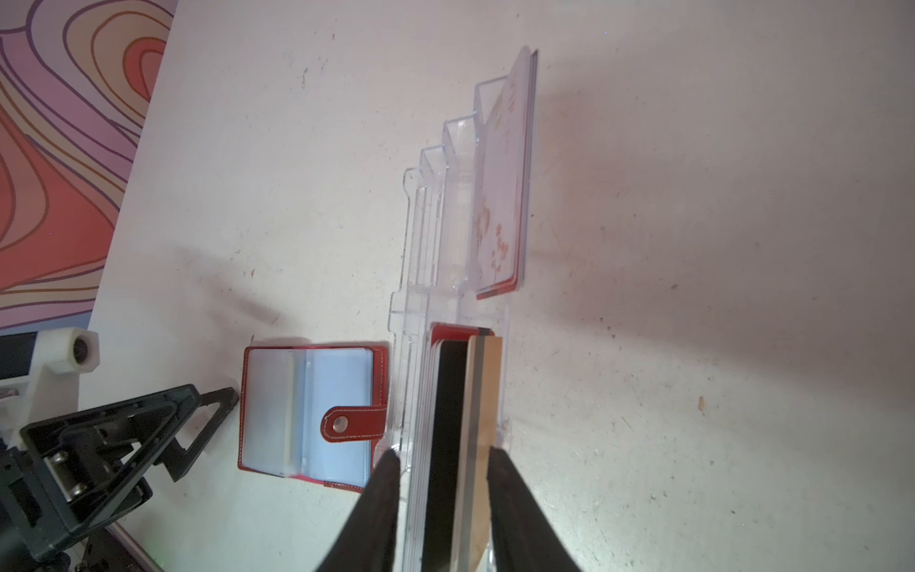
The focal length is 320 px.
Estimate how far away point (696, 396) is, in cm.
17.6
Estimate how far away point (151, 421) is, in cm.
21.6
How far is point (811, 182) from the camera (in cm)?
16.9
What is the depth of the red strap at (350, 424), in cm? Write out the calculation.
True size: about 4.4 cm
Edge pixels: (320, 425), (385, 423)
Size in pixels = sqrt((385 - 320)^2 + (425 - 423)^2) = 65 px
Distance = focal length * true size / size in pixels = 320 * 4.4 / 65 = 21.7 cm
